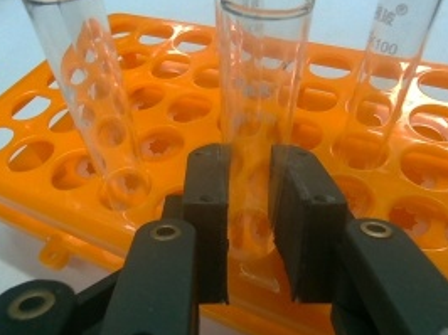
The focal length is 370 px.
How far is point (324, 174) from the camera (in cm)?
8.7
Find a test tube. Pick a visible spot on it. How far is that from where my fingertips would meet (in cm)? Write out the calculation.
Where the fingertips would meet: at (250, 201), depth ≈ 11.2 cm
Test tube: at (63, 0), depth ≈ 6.9 cm
Forward = object depth - fingertip depth = 6.9 - 11.2 = -4.3 cm
Right of the fingertips ≈ -3.9 cm
Down from the fingertips ≈ -4.0 cm
Distance = √(forward² + right² + down²) = √((-4.3)² + (-3.9)² + (-4.0)²) = 7.0 cm
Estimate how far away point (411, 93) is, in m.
0.142
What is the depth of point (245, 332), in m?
0.103
